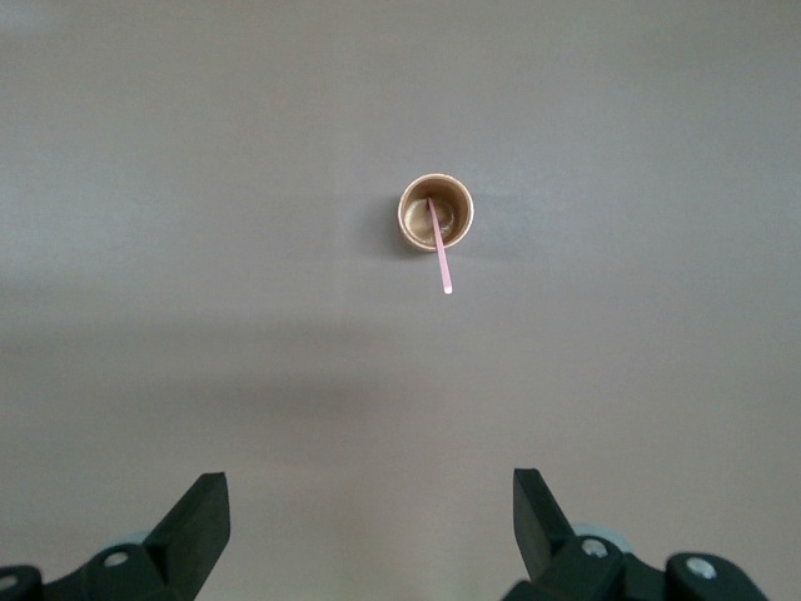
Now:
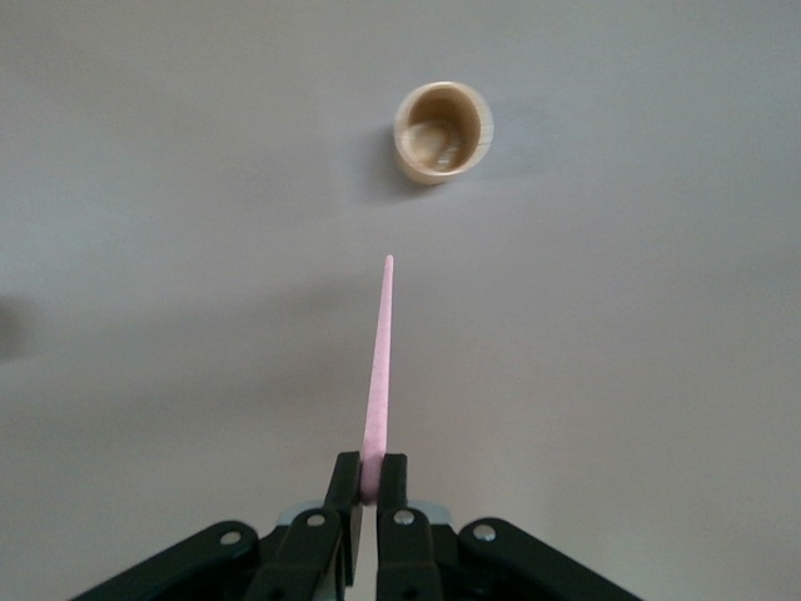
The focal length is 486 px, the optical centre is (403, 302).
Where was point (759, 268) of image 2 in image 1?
[698, 381]
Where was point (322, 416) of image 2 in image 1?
[286, 435]
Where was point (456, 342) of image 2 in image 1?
[418, 393]
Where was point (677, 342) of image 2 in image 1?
[617, 433]
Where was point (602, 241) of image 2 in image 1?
[562, 329]
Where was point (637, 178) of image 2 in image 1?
[600, 281]
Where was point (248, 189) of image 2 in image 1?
[266, 225]
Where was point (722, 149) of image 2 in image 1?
[677, 271]
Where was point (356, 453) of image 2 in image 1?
on the gripper
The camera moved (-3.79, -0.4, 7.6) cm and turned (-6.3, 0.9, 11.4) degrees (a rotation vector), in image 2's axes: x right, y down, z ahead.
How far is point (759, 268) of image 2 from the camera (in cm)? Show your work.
Match in image 1: (698, 381)
Lens distortion: small
Corrected for the turn = (698, 381) rotated by (6.3, -0.9, -11.4) degrees = (691, 269)
Shift in x = 691 − 759 = -68 px
Pixels from centre = 691 − 403 = 288 px
Depth = (focal length × move right − pixels from centre × move ahead) / shift = (486 × (-3.79) − 288 × 7.6) / (-68) = (-1841.94 − 2188.8) / (-68) = -4030.74 / (-68) = 59.3 cm
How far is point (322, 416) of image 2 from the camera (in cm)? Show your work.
Match in image 1: (286, 435)
Lens distortion: small
Corrected for the turn = (286, 435) rotated by (6.3, -0.9, -11.4) degrees = (304, 400)
Shift in x = 304 − 322 = -18 px
Pixels from centre = 304 − 403 = -99 px
Depth = (focal length × move right − pixels from centre × move ahead) / shift = (486 × (-3.79) − (-99) × 7.6) / (-18) = (-1841.94 − (-752.4)) / (-18) = -1089.54 / (-18) = 60.5 cm
